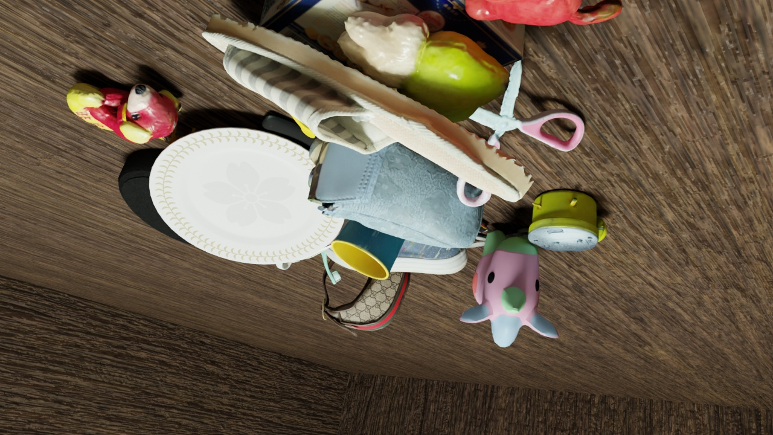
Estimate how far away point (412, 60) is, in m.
0.36
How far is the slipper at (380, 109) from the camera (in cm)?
41.1
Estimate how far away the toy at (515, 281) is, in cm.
77.2
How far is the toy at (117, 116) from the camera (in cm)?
61.5
